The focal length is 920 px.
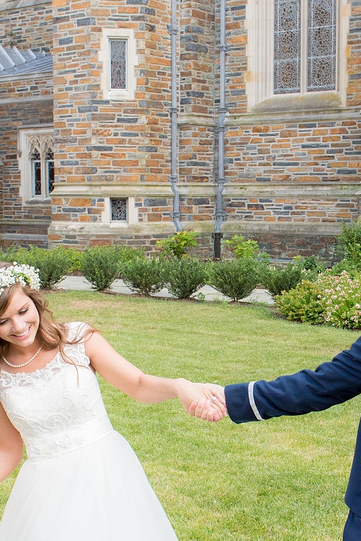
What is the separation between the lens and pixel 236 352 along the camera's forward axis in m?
9.90

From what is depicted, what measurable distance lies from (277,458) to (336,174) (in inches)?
448

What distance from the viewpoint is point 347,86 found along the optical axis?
56.2 feet

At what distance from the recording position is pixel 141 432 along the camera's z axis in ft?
23.2

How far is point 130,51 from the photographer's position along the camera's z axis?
1789cm

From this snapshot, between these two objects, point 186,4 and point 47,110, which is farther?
point 47,110

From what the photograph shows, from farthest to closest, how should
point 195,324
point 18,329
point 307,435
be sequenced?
point 195,324
point 307,435
point 18,329

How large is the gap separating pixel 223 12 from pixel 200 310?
27.0ft

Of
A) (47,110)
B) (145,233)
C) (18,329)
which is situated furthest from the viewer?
(47,110)

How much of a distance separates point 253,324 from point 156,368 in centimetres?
294

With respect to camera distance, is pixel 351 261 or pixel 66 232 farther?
pixel 66 232

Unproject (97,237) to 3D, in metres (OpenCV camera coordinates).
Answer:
(-1.57, -0.61, 17.84)

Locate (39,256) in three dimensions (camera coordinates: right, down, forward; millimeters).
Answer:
(-2256, -201, 15048)

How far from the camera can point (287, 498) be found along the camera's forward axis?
562 centimetres

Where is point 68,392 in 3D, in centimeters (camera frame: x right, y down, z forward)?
(-40, 44, 326)

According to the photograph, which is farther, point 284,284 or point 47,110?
point 47,110

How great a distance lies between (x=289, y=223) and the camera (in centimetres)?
1781

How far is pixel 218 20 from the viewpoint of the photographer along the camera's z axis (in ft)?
62.2

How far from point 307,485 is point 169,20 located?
14.0 metres

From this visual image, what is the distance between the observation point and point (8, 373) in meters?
3.36

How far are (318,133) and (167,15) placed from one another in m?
3.78

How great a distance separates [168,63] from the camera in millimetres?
18313

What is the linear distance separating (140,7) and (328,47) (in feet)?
11.9
